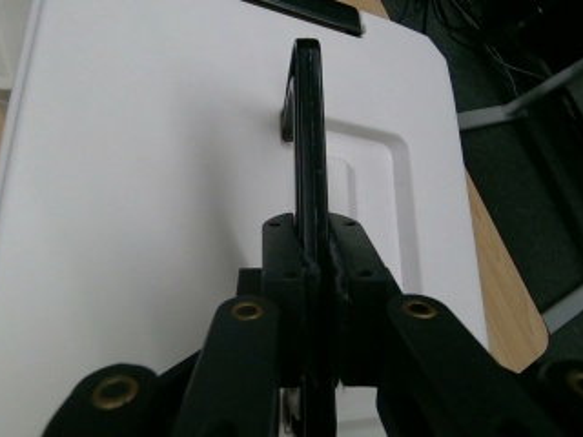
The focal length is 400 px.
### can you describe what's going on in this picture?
a black gripper is holding a thin dark object upright over a smooth white surface with a recessed area on the right. another black item lies near the top edge. off to the right there's a wood-coloured edge, dark flooring and some grey metal bars.

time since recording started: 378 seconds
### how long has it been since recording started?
it's been 378 seconds since recording started.

### Which sits in front relative to the camera, the point near (308,137) or the point near (152,210)?
the point near (308,137)

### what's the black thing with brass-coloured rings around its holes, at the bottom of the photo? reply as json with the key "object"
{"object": "gripper"}

